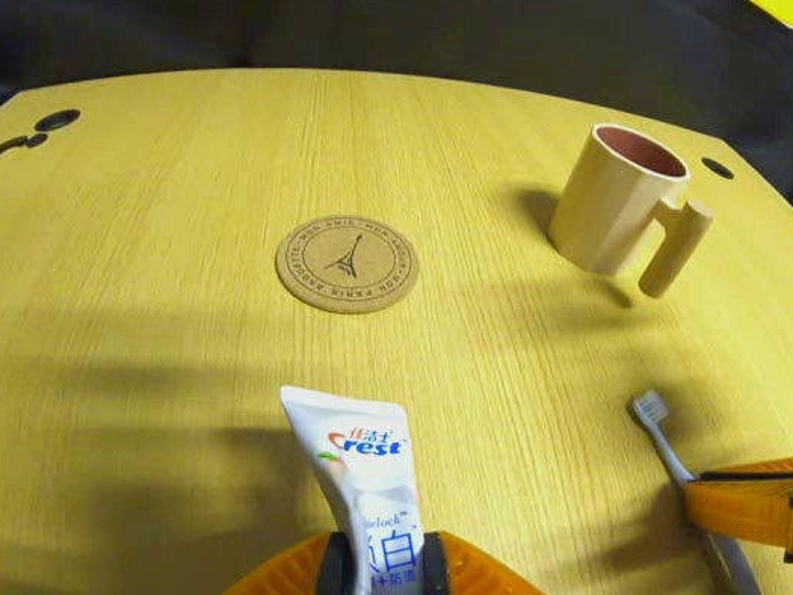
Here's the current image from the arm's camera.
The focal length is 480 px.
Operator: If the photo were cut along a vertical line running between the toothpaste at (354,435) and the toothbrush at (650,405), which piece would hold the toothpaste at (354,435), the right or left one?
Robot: Left.
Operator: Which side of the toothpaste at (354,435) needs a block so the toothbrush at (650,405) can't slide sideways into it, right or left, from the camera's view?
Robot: Right.
